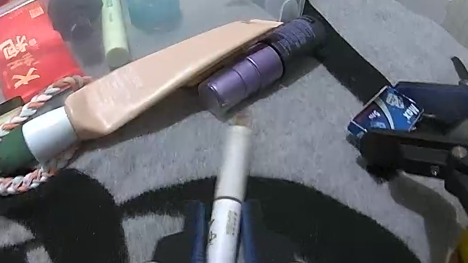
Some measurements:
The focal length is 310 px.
Which way must the purple bottle move to reach the beige tube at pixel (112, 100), left or right? Answer: Left
Does the purple bottle measure less than 0.01 meters in width? Write 1 for yes and 0 for no. Answer: 0
For reaching the purple bottle, does the beige tube go up or down in the picture? Answer: Up
